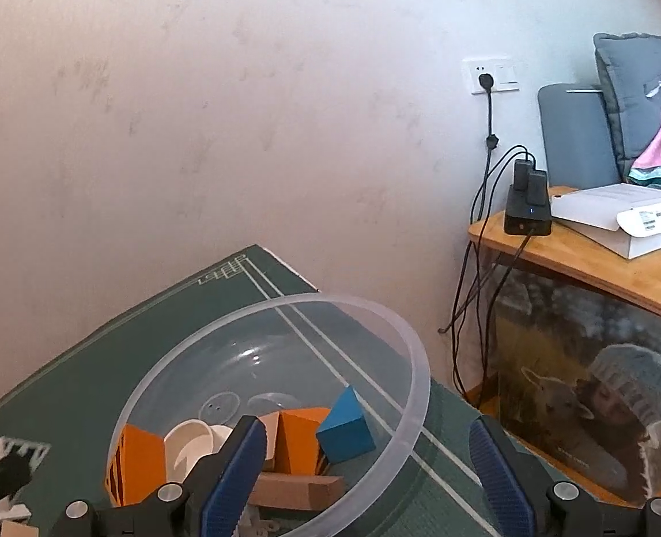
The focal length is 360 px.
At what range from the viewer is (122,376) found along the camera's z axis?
342mm

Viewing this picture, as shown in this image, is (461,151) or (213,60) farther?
(461,151)

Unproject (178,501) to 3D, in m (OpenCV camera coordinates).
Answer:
(-0.037, 0.051, 0.063)

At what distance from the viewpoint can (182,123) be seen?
0.51 meters

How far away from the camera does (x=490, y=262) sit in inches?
27.31

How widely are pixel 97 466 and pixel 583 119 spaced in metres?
1.12

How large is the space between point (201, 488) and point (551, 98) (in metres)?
1.00

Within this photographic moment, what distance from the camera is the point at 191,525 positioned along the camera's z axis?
5.8 cm

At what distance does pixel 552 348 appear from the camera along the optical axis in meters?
0.60

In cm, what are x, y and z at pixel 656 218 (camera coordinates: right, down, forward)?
(50.2, -10.7, 38.2)

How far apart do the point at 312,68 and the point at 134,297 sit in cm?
49.2

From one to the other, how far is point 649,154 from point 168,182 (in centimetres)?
102.9

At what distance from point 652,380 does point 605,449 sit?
0.24 meters

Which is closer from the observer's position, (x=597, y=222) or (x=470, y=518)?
(x=470, y=518)

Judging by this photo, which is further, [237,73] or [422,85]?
[422,85]

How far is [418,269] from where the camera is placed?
738mm

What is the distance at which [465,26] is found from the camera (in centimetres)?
62.7

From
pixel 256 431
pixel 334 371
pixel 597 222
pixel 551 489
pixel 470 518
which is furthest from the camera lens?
pixel 597 222

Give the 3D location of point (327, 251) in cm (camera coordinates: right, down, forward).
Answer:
(-0.7, -3.1, 65.6)

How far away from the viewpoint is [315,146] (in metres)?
0.60

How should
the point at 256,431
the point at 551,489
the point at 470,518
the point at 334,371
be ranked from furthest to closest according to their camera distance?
the point at 334,371
the point at 470,518
the point at 256,431
the point at 551,489

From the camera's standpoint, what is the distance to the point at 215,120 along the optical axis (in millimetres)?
529

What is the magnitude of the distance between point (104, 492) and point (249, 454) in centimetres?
22.0
